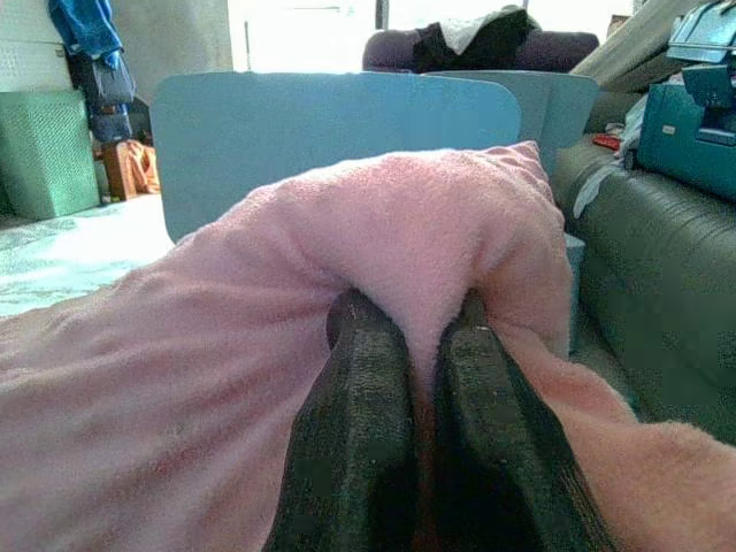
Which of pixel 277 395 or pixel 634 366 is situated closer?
pixel 277 395

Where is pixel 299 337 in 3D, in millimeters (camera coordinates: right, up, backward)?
(-16, -15, -106)

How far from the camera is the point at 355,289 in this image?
0.092m

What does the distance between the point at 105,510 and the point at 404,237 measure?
2.88 inches

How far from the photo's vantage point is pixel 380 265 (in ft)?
0.280

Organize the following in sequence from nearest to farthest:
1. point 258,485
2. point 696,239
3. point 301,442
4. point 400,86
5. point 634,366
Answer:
1. point 301,442
2. point 258,485
3. point 400,86
4. point 696,239
5. point 634,366

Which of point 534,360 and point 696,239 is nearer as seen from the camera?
point 534,360

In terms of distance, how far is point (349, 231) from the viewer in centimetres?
9.3

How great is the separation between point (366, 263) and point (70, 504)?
7.0 cm

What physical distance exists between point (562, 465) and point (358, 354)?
31 mm

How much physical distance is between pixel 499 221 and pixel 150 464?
8.2 centimetres

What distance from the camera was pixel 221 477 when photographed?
0.087 metres

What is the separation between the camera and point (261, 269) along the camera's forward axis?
0.367 feet

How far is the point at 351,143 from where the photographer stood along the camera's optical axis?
1.475 feet

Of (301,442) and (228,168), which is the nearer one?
(301,442)

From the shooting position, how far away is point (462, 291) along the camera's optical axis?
0.081 meters

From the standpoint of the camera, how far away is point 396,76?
16.96 inches

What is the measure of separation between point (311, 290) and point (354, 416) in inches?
1.92

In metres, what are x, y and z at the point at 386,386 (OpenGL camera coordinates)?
(0.002, -0.016, -0.065)

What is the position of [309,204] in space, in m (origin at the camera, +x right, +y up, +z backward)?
(-0.013, 0.014, -0.103)

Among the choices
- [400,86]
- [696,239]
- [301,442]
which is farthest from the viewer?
[696,239]

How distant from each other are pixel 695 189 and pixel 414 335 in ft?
3.257

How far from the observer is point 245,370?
0.335 feet
